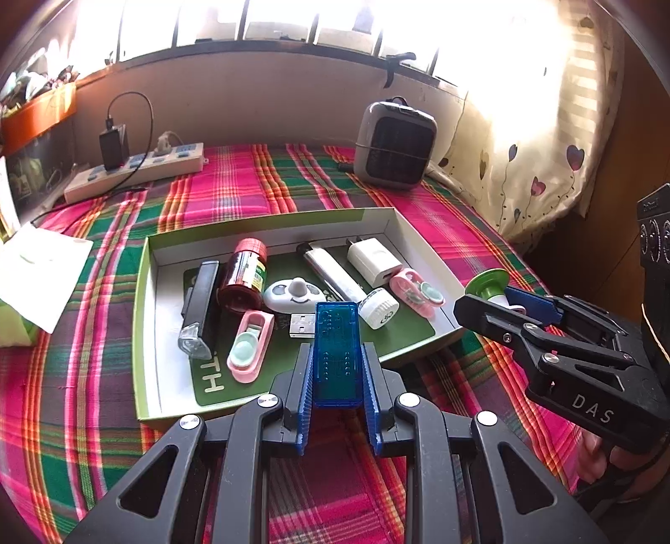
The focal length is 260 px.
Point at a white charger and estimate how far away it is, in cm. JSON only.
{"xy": [374, 260], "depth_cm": 21.7}
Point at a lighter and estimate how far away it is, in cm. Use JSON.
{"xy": [329, 272], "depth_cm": 21.0}
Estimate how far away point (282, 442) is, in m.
0.06
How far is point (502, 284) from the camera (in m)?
0.14
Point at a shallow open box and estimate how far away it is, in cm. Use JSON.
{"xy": [144, 301], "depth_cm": 14.2}
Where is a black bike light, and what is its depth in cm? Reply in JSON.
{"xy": [201, 309], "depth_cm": 14.5}
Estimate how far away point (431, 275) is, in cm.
23.0
